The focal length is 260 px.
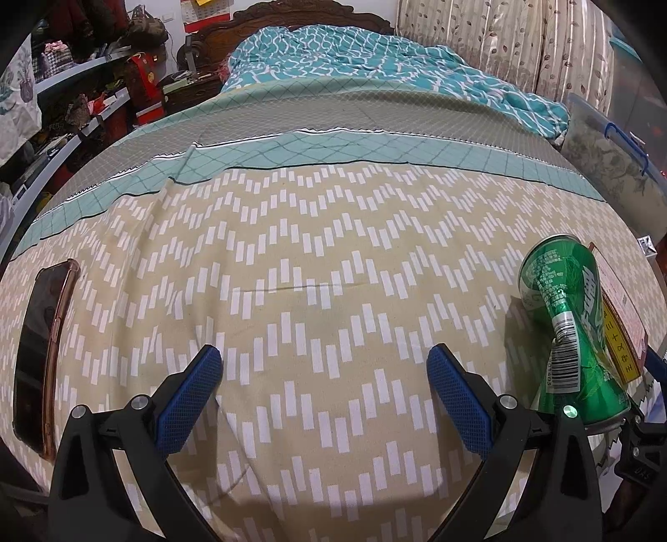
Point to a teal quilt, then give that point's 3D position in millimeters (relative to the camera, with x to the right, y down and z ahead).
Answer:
[375, 71], at (164, -710, 647)

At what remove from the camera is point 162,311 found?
0.124 metres

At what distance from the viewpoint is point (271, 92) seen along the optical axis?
38.8cm

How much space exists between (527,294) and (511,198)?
5.95 inches

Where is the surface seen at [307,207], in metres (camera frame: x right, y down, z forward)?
(-0.013, -0.050, 0.172)

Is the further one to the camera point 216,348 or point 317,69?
point 317,69

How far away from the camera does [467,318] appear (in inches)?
4.88

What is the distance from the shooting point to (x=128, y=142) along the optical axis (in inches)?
13.15

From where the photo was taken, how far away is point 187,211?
0.171 metres

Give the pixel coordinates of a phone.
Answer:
(42, 350)

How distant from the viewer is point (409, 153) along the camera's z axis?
0.755 feet

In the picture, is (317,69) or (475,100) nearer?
(475,100)

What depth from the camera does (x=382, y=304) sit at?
13.0 centimetres

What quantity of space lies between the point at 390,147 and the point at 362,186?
0.090 meters

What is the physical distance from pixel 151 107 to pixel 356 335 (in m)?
1.991

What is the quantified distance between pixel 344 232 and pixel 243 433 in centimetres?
12.6

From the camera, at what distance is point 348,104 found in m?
0.355

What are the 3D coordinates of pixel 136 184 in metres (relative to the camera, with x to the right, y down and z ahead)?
(-0.200, -0.100, 0.199)

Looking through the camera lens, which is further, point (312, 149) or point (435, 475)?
point (312, 149)
